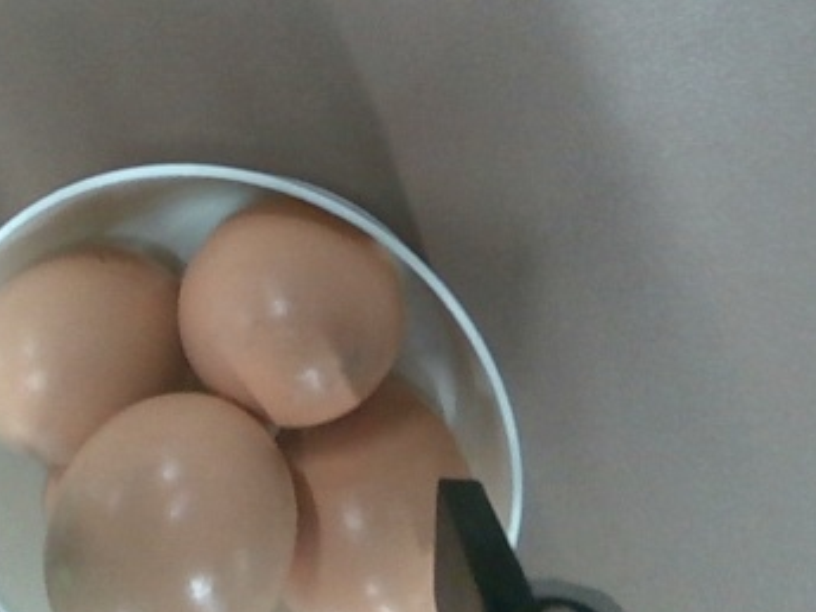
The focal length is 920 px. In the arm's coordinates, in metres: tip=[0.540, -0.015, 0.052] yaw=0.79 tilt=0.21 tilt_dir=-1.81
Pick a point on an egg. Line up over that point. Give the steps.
Egg: pixel (169, 532)
Going straight down, the gripper lands at: (220, 525)
Offset right in the picture ~ -0.005 m
Offset up in the picture ~ 0.008 m
Picture right, in the arm's axes = (cos(yaw), sin(yaw)) = (cos(0.79), sin(0.79)) = (0.704, 0.710)
Picture up, in the arm's axes = (-sin(yaw), cos(yaw)) = (-0.710, 0.704)
Move = offset right * picture right + offset up * picture up = -0.005 * (0.704, 0.710) + 0.008 * (-0.710, 0.704) = (-0.009, 0.002) m
Target = tip + move = (0.540, -0.015) + (-0.009, 0.002) = (0.531, -0.013) m
Length of the move = sqrt((-0.009)**2 + 0.002**2) = 0.009 m
Lined up before the move (within 0.02 m)? 0.009 < 0.02, so yes
